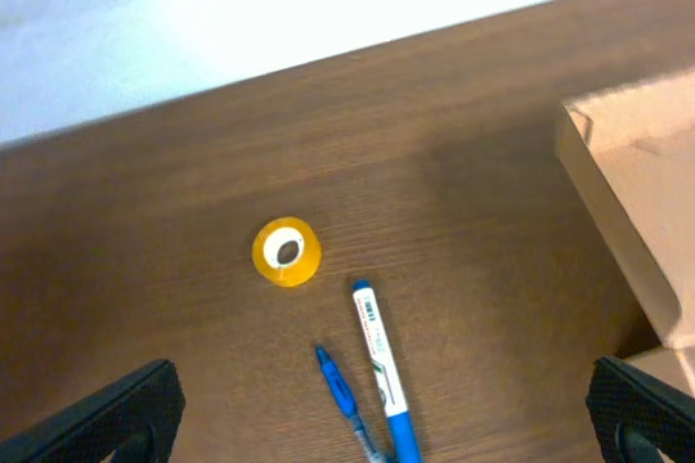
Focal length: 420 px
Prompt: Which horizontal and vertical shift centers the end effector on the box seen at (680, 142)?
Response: right by 182 mm / up by 9 mm

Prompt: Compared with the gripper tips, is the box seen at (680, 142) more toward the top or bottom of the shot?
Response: top

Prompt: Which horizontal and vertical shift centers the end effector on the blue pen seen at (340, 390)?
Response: left by 36 mm / down by 162 mm

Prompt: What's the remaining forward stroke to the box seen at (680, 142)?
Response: 188 mm

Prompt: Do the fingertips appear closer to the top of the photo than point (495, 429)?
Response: yes

